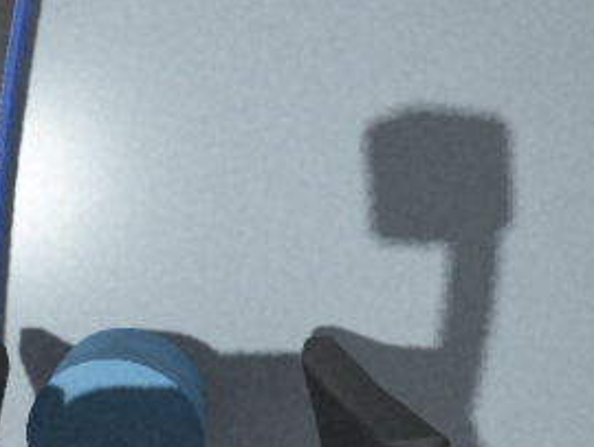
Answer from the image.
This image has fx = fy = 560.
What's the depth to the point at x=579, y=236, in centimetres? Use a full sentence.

The point at x=579, y=236 appears at a camera distance of 15.6 cm.

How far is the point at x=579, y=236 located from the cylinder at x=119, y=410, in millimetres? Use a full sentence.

Measured in 3D, the distance from the point at x=579, y=236 to the cylinder at x=119, y=410 is 136 mm.

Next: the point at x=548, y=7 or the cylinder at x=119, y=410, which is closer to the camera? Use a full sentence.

Of the point at x=548, y=7 and the cylinder at x=119, y=410, the camera is closer to the cylinder at x=119, y=410.

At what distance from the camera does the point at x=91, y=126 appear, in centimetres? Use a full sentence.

Measured from the camera, the point at x=91, y=126 is 12.9 cm away.

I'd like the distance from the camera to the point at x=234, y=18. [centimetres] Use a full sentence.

In camera coordinates, the point at x=234, y=18 has a depth of 13.3 cm.

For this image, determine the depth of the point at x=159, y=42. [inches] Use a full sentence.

The camera sees the point at x=159, y=42 at a depth of 5.1 in.

